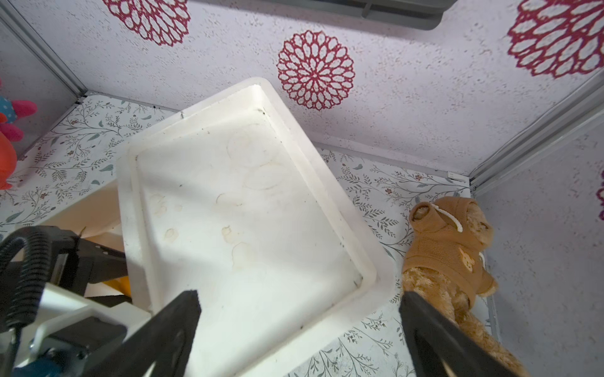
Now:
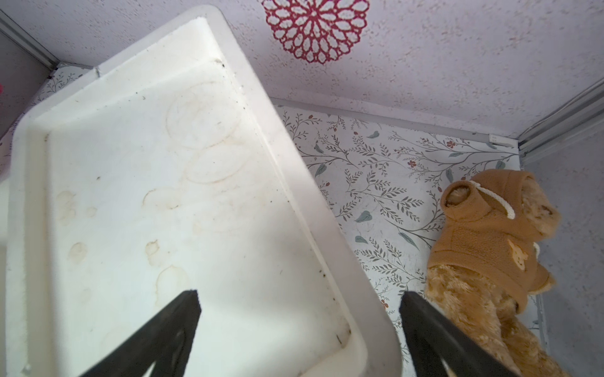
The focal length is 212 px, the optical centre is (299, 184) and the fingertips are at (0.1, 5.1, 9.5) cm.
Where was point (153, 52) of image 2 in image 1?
[221, 103]
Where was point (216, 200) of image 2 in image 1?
[268, 200]
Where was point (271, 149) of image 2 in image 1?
[311, 167]
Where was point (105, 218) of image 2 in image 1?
[189, 212]
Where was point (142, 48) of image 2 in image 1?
[215, 101]
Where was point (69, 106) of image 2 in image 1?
[157, 137]
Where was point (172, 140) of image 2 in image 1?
[233, 161]
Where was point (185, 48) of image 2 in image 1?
[241, 102]
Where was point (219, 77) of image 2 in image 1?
[261, 121]
